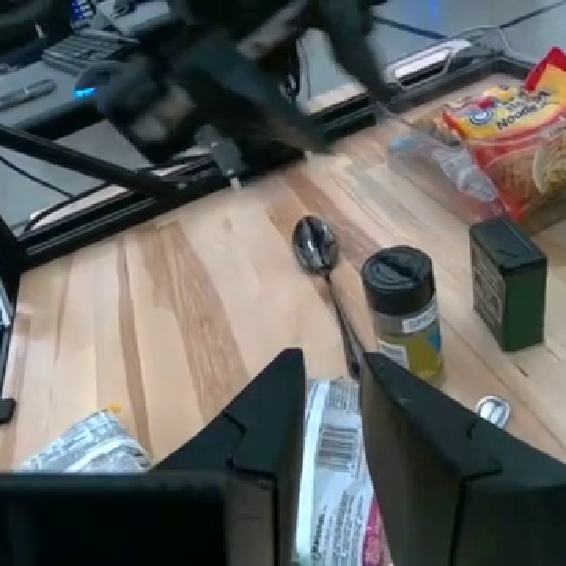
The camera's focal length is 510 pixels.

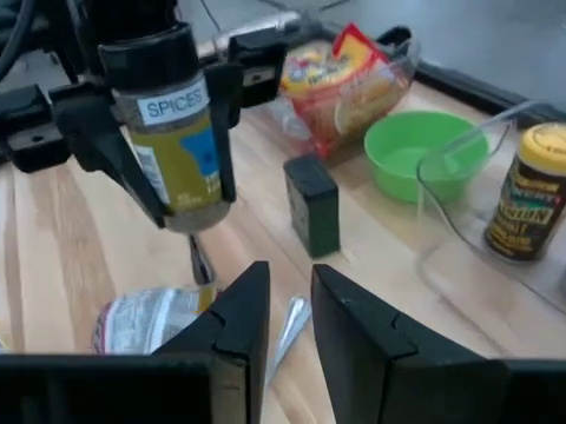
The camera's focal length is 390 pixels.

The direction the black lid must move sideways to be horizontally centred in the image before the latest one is left.
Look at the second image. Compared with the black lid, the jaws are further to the right in the image.
